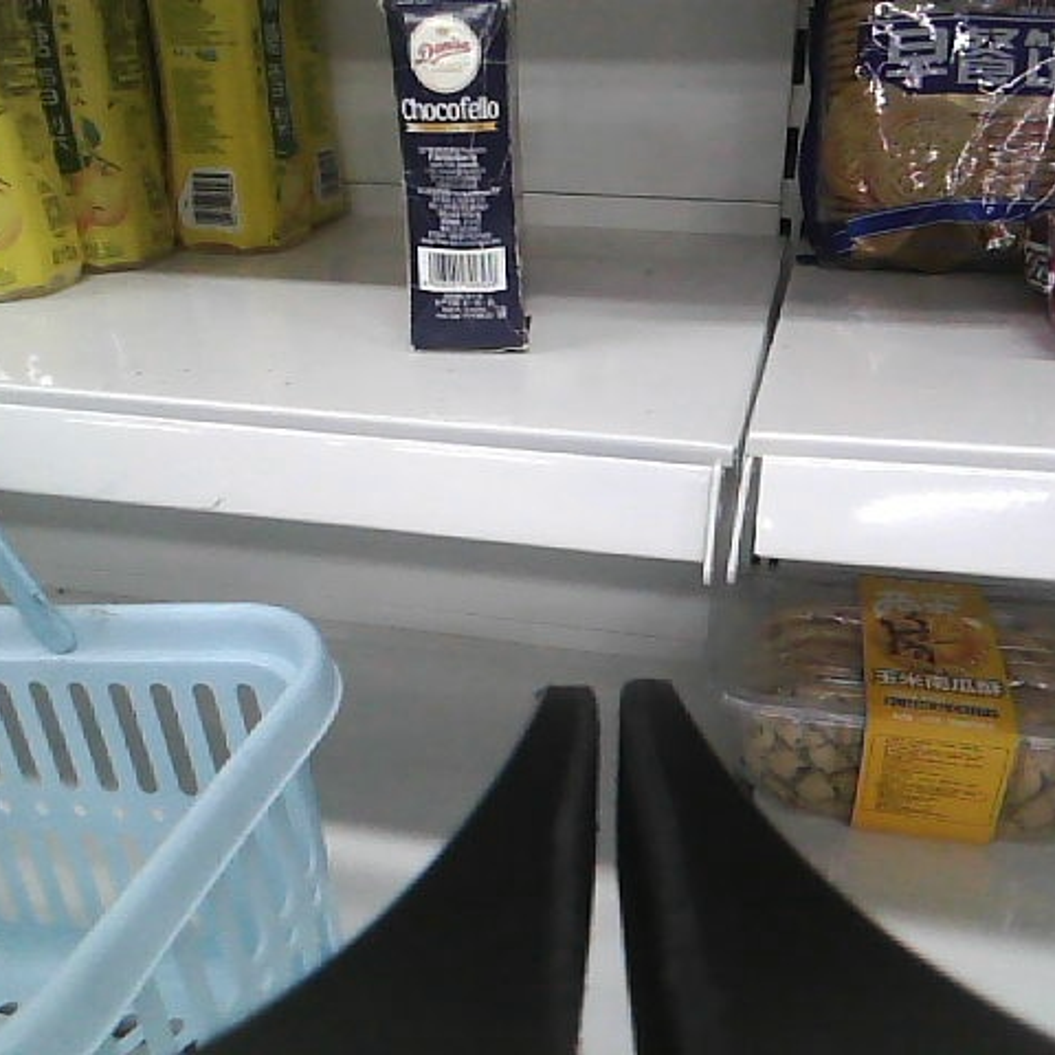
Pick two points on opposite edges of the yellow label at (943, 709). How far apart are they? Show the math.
Actual size ≈ 7.1 cm
Edge pixels: (868, 706), (1013, 712)
Size in the image = sqrt((1013 - 868)^2 + (712 - 706)^2) = 145 px
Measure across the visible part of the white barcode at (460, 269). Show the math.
Actual size ≈ 3.1 cm
Edge pixels: (418, 269), (504, 269)
Size in the image = 504 - 418 = 86 px
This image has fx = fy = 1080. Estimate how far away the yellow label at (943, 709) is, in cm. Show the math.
Distance = focal length * actual size / size in the image = 1080 * 7.1 / 145 = 52.9 cm
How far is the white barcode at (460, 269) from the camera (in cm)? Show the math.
Distance = focal length * actual size / size in the image = 1080 * 3.1 / 86 = 38.9 cm
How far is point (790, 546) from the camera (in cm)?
29.9
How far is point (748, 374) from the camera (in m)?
0.385
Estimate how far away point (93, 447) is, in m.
0.354
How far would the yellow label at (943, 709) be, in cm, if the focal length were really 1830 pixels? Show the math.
Distance = focal length * actual size / size in the image = 1830 * 7.1 / 145 = 89.6 cm
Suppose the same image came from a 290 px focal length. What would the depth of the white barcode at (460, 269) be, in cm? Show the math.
Distance = focal length * actual size / size in the image = 290 * 3.1 / 86 = 10.5 cm
